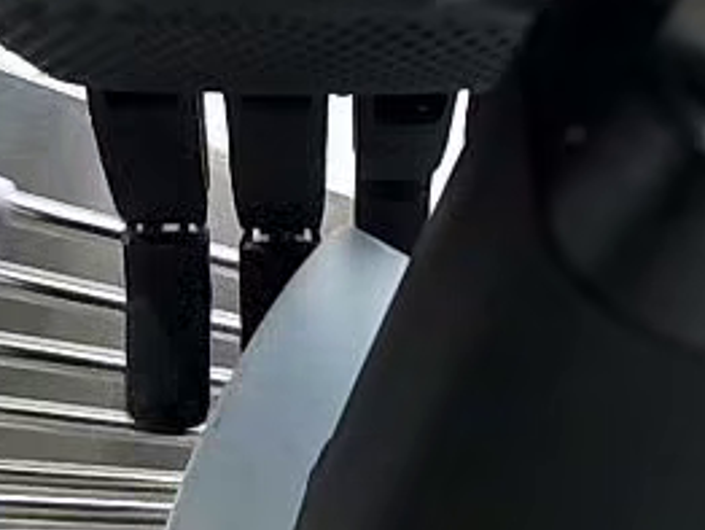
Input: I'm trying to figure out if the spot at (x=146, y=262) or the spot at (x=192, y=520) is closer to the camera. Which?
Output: The spot at (x=192, y=520), by the look of it.
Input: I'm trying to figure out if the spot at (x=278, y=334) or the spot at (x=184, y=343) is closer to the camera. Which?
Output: The spot at (x=278, y=334), by the look of it.
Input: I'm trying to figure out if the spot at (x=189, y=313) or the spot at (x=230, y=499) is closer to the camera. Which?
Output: The spot at (x=230, y=499), by the look of it.
